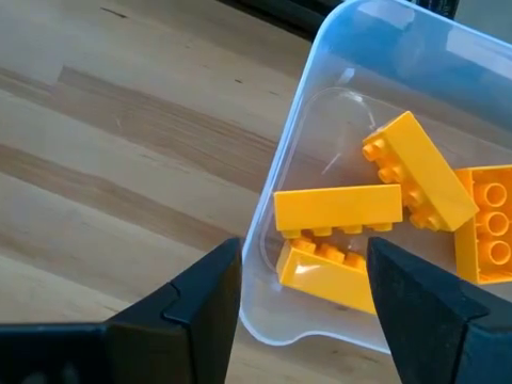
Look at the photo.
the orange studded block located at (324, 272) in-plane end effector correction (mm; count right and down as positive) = [15, 44]
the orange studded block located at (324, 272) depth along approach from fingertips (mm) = 55
